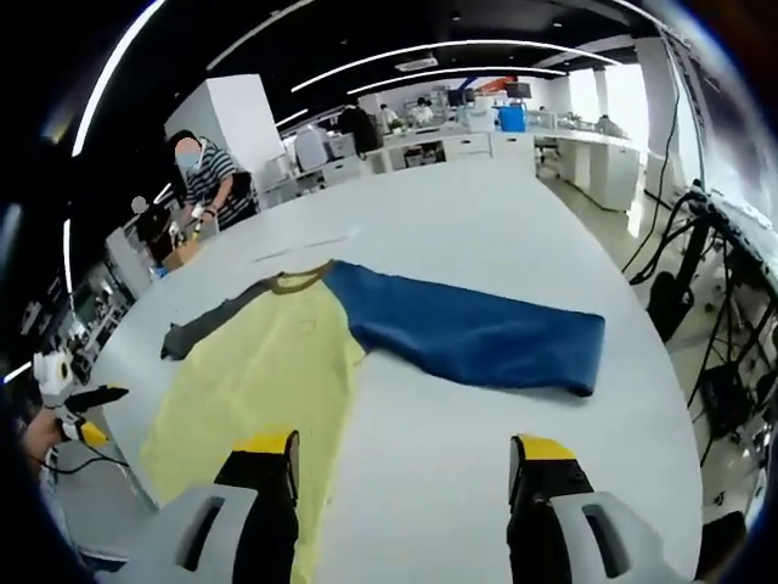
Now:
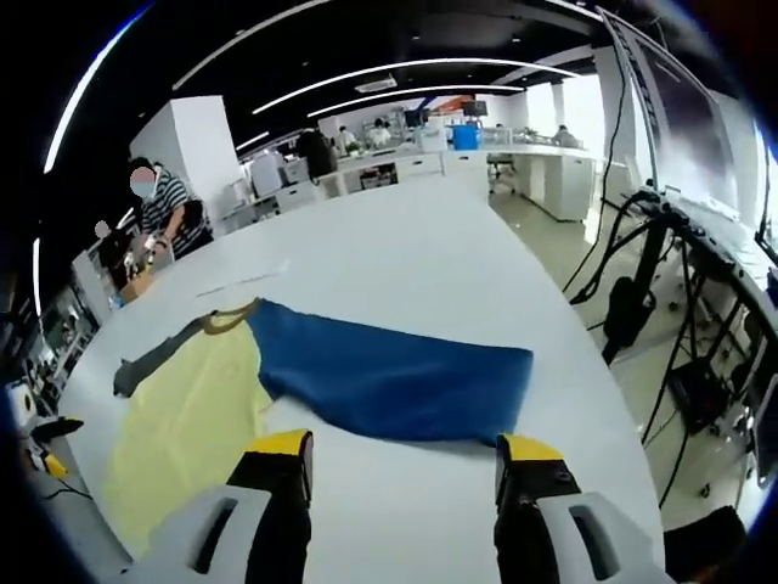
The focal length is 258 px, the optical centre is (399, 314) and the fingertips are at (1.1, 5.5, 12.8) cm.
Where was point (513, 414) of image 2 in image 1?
[594, 371]
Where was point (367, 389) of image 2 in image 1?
[465, 343]
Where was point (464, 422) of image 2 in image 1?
[554, 375]
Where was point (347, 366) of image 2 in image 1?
[441, 322]
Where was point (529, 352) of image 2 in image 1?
[602, 318]
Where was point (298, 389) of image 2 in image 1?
[396, 342]
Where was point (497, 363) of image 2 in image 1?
[576, 325]
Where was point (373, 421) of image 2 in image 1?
[472, 371]
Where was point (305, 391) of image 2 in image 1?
[404, 343]
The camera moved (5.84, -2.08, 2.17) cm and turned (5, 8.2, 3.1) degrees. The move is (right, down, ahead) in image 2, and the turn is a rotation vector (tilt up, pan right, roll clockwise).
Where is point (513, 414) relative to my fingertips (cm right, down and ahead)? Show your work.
Same point in image 1: (594, 371)
Lens distortion: too large to triangulate
Depth by eye ≈ 16.8 cm
Right of the camera ≈ 8.5 cm
Down from the camera ≈ 7.4 cm
Offset = (right, down, depth) − fingertips = (8.5, 7.4, 16.8) − (1.1, 5.5, 12.8) = (7.4, 1.9, 4.0) cm
If I closed now, would that point be between the fingertips? no
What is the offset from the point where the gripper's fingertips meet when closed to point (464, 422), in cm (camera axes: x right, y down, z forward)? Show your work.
Same point in image 1: (554, 375)
Lens distortion: too large to triangulate
Depth by eye ≈ 17.6 cm
Right of the camera ≈ 4.9 cm
Down from the camera ≈ 8.0 cm
Offset = (right, down, depth) − fingertips = (4.9, 8.0, 17.6) − (1.1, 5.5, 12.8) = (3.8, 2.5, 4.8) cm
If I closed now, would that point be between the fingertips? no
